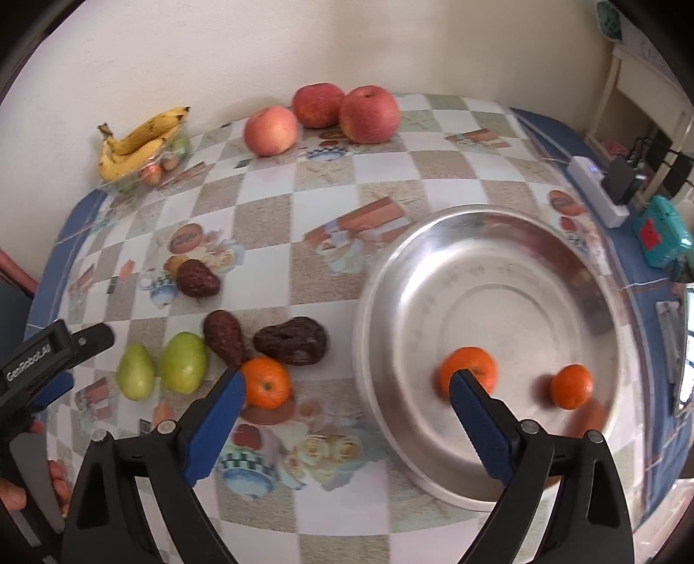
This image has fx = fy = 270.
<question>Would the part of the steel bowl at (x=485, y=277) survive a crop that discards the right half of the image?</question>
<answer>no</answer>
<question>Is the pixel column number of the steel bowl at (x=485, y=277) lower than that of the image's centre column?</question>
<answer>no</answer>
